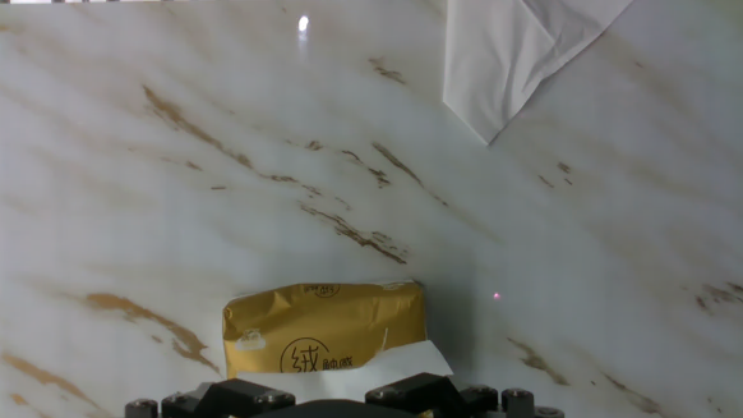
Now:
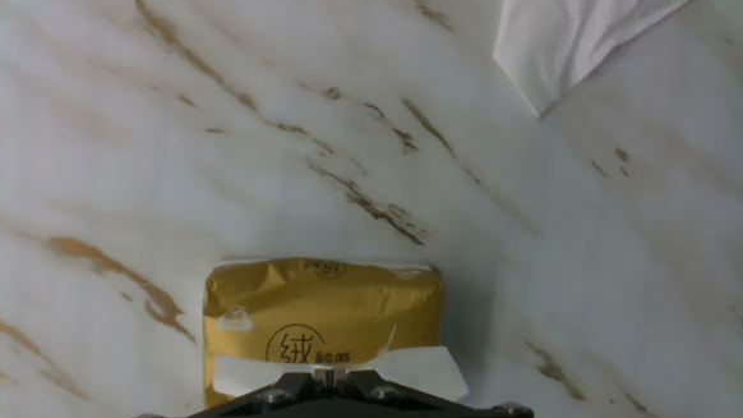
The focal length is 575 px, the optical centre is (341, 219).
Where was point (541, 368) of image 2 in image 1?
[525, 360]
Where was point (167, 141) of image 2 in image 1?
[180, 201]
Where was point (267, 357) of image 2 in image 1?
[281, 368]
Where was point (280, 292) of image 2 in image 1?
[286, 313]
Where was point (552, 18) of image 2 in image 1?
[485, 64]
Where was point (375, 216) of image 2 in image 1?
[362, 244]
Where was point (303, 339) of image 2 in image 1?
[310, 350]
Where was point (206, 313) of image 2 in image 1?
[225, 338]
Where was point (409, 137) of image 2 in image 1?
[382, 174]
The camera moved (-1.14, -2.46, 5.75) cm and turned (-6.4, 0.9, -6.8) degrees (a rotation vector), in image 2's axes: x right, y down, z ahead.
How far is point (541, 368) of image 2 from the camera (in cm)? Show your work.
Same point in image 1: (525, 360)
Lens distortion: small
Corrected for the turn = (525, 360) rotated by (6.4, -0.9, 6.8) degrees = (497, 313)
Parallax in y = 313 - 368 = -55 px
Pixels from centre = 313 - 219 = 94 px
Depth = (focal length * move down - pixels from centre * move ahead) / parallax = (575 * (-2.46) - 94 * 5.75) / (-55) = (-1414.5 - 540.5) / (-55) = -1955 / (-55) = 35.5 cm
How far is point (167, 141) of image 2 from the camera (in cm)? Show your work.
Same point in image 1: (180, 201)
Lens distortion: small
Corrected for the turn = (180, 201) rotated by (6.4, -0.9, 6.8) degrees = (175, 116)
Parallax in y = 116 - 141 = -25 px
Pixels from centre = 116 - 219 = -103 px
Depth = (focal length * move down - pixels from centre * move ahead) / parallax = (575 * (-2.46) - (-103) * 5.75) / (-25) = (-1414.5 - (-592.25)) / (-25) = -822.25 / (-25) = 32.9 cm
